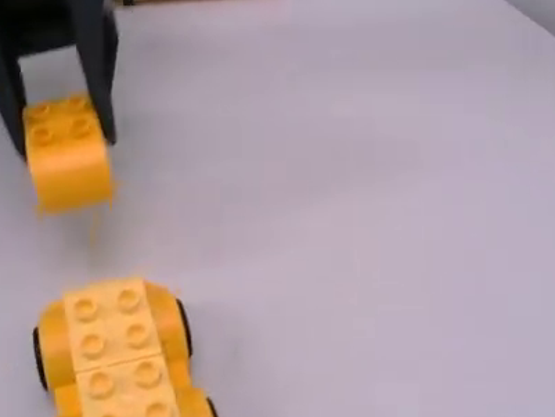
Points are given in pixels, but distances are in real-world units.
> How far is pixel [378, 130] located from pixel [184, 230]?
158 millimeters
> Depth to pixel [3, 110], please.
222 millimeters
> Distance, pixel [529, 394] to pixel [381, 226]?
111 millimeters
> which one closer to camera, pixel [284, 39] or pixel [87, 388]?
Pixel [87, 388]
> Which sits closer to the camera, pixel [378, 130] or pixel [381, 226], in this frame?
Pixel [381, 226]
